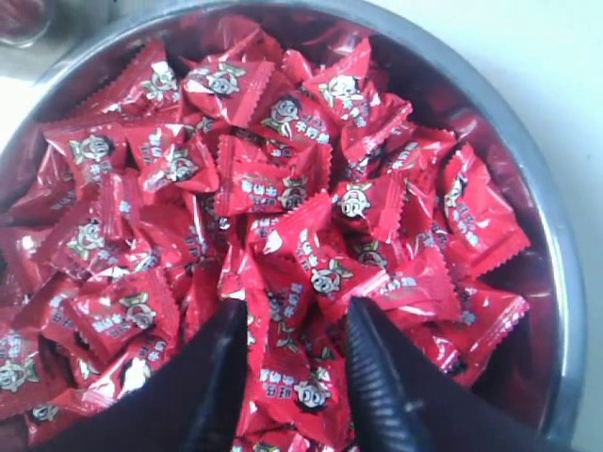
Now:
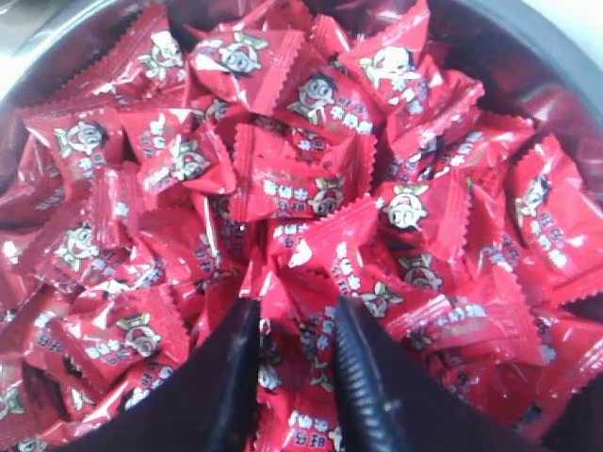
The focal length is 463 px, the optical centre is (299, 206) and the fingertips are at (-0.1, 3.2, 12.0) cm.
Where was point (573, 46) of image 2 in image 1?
[478, 75]
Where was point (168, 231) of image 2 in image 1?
[163, 221]
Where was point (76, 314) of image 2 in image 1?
[85, 295]
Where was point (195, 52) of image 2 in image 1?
[187, 78]
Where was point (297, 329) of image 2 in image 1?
[267, 299]
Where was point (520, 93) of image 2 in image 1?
[447, 112]
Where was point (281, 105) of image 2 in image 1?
[255, 120]
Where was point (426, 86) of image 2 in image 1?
[367, 105]
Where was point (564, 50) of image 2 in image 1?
[472, 78]
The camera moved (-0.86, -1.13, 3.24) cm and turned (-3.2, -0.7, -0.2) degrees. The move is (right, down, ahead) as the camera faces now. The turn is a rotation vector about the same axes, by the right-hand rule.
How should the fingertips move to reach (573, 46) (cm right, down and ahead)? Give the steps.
Match in image 1: (478, 75)
Lens distortion: small
With the camera's turn undone = (478, 75) rotated by (3.2, 0.7, 0.2) degrees = (488, 47)
Parallax in x = 488 - 573 = -85 px
Pixels from centre = 488 - 299 = 189 px
Depth = (focal length · move right - pixels from centre · move ahead) / parallax = (463 · (-0.86) - 189 · 3.24) / (-85) = (-398.18 - 612.36) / (-85) = -1010.54 / (-85) = 11.9 cm
Right of the camera = (x - centre x) · depth / focal length = (573 - 299) · 11.9 / 463 = 7.0 cm
Down from the camera = (y - centre y) · depth / focal length = (46 - 206) · 11.9 / 463 = -4.1 cm
From the fingertips = (right, down, depth) - fingertips = (7.0, -4.1, 11.9) - (-0.1, 3.2, 12.0) = (7.1, -7.3, -0.1) cm
If I closed now, would that point be between the fingertips? no
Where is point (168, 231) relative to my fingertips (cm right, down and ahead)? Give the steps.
Match in image 1: (163, 221)
Lens distortion: small
With the camera's turn undone = (163, 221) rotated by (3.2, 0.7, 0.2) degrees = (169, 195)
Parallax in y = 195 - 231 = -36 px
Pixels from centre = 195 - 206 = -11 px
Depth = (focal length · move down - pixels from centre · move ahead) / parallax = (463 · (-1.13) - (-11) · 3.24) / (-36) = (-523.19 - (-35.64)) / (-36) = -487.55 / (-36) = 13.5 cm
Right of the camera = (x - centre x) · depth / focal length = (168 - 299) · 13.5 / 463 = -3.8 cm
Down from the camera = (y - centre y) · depth / focal length = (231 - 206) · 13.5 / 463 = 0.7 cm
From the fingertips = (right, down, depth) - fingertips = (-3.8, 0.7, 13.5) - (-0.1, 3.2, 12.0) = (-3.7, -2.5, 1.5) cm
If I closed now, would that point be between the fingertips? no
